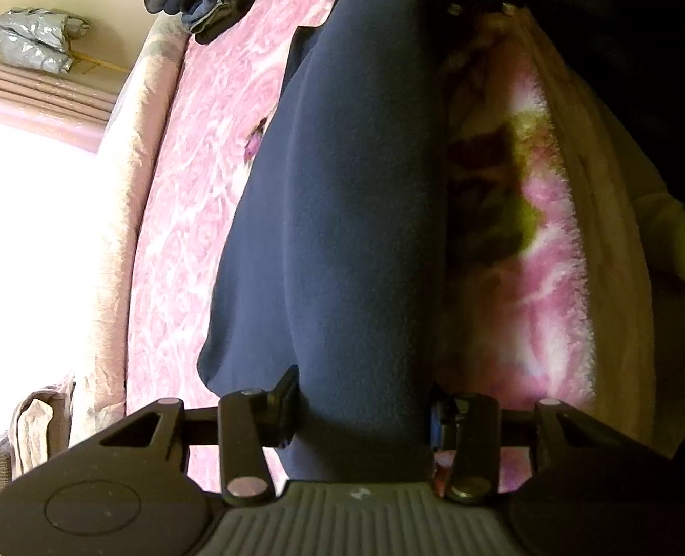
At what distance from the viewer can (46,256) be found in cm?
139.6

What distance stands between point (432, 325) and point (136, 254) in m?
0.730

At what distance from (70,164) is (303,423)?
83.24 inches

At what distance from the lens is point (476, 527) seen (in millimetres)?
48

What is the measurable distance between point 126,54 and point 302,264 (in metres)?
2.414

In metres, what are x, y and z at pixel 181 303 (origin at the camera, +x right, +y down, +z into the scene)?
(-0.191, 0.029, 0.422)

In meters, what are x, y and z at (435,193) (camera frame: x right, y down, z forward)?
(0.027, -0.025, 0.109)

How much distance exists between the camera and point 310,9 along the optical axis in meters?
0.325

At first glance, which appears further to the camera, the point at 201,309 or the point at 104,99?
the point at 104,99

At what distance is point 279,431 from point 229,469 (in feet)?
0.112

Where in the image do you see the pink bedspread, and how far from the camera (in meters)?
(203, 245), 0.399 meters

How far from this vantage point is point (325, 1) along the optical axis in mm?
307

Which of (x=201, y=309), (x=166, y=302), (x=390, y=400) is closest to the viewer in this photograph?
(x=390, y=400)

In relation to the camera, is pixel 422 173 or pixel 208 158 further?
pixel 208 158

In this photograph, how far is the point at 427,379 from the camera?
10.4 cm

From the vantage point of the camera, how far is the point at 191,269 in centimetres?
41.6

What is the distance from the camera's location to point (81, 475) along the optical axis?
0.054 metres

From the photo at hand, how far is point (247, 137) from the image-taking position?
368 millimetres

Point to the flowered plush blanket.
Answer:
(536, 265)
